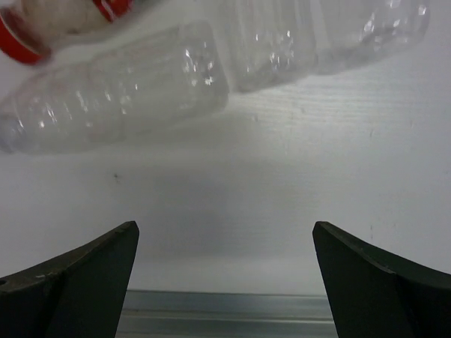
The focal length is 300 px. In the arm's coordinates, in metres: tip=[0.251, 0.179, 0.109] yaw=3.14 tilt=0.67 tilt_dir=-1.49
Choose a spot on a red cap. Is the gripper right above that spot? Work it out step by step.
Red cap: at (7, 30)
Spot straight below the gripper: (234, 183)
Error right in the image ≈ -0.166 m
Error up in the image ≈ 0.124 m
Image right, in the arm's axes = (cos(yaw), sin(yaw)) = (cos(3.14), sin(3.14)) = (-1.000, 0.002)
Image up, in the arm's axes = (-sin(yaw), cos(yaw)) = (-0.002, -1.000)
Move = error right × image right + error up × image up = -0.166 × (-1.000, 0.002) + 0.124 × (-0.002, -1.000) = (0.166, -0.124) m
Goal = tip + move = (0.251, 0.179) + (0.166, -0.124) = (0.417, 0.055) m
Distance to move = √(0.166² + (-0.124)²) = 0.207 m
Lined up (within 0.02 m)? 0.207 ≥ 0.02, so no
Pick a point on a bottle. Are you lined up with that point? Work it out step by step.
Bottle: at (163, 78)
Spot straight below the gripper: (234, 183)
Error right in the image ≈ -0.051 m
Error up in the image ≈ 0.088 m
Image right, in the arm's axes = (cos(yaw), sin(yaw)) = (cos(3.14), sin(3.14)) = (-1.000, 0.002)
Image up, in the arm's axes = (-sin(yaw), cos(yaw)) = (-0.002, -1.000)
Move = error right × image right + error up × image up = -0.051 × (-1.000, 0.002) + 0.088 × (-0.002, -1.000) = (0.051, -0.088) m
Goal = tip + move = (0.251, 0.179) + (0.051, -0.088) = (0.302, 0.091) m
Distance to move = √(0.051² + (-0.088)²) = 0.102 m
Lined up (within 0.02 m)? 0.102 ≥ 0.02, so no
